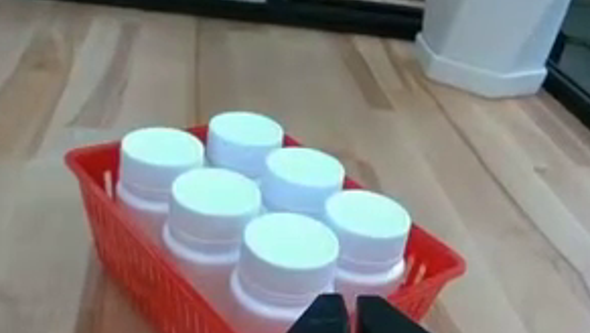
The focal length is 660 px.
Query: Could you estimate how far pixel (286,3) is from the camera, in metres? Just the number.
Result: 0.730
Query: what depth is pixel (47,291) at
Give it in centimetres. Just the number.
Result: 30.2
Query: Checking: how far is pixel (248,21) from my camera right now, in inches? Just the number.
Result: 28.4
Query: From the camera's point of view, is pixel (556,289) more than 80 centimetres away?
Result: No
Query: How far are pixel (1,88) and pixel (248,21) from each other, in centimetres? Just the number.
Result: 30.3
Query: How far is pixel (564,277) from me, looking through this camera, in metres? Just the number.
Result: 0.378
